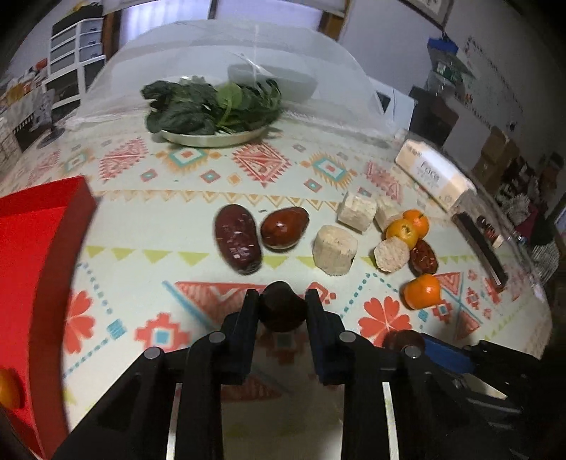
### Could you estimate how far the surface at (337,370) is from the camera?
6.4 cm or so.

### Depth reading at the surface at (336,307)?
Depth: 14.9 cm.

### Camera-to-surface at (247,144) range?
I'd estimate 26.4 cm.

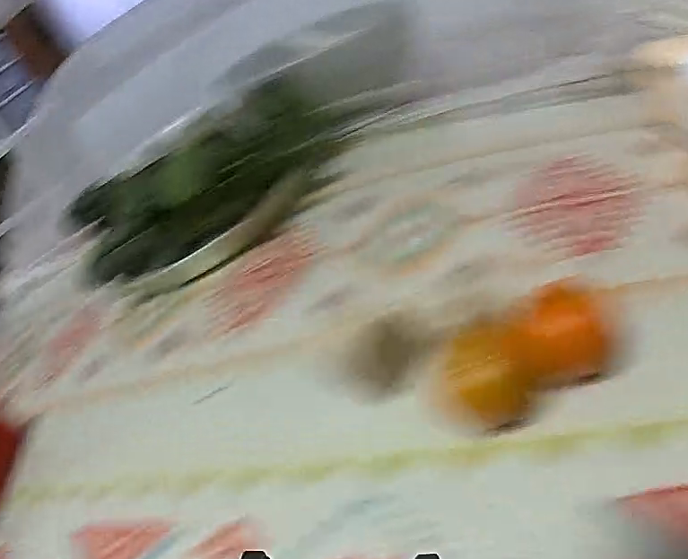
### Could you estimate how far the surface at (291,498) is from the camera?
19.3 cm or so.

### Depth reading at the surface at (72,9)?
Depth: 146.0 cm.

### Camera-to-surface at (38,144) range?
I'd estimate 53.8 cm.

